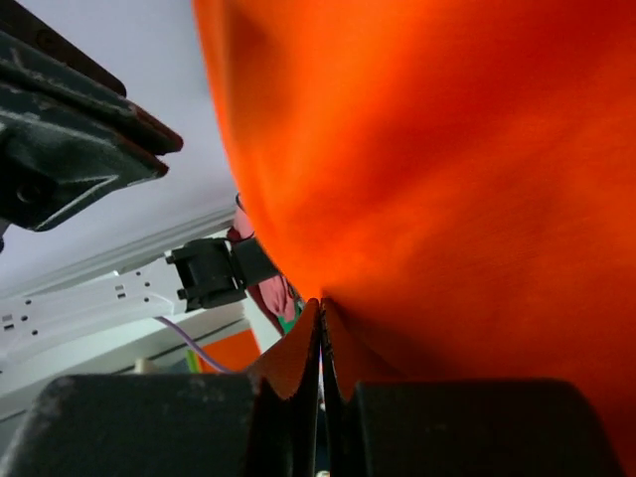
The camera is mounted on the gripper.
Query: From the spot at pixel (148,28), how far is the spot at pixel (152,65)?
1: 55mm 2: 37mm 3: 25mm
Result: 1
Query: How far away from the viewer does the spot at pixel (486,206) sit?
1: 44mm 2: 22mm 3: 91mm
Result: 3
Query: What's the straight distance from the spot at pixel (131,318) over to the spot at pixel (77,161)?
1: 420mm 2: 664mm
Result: 1
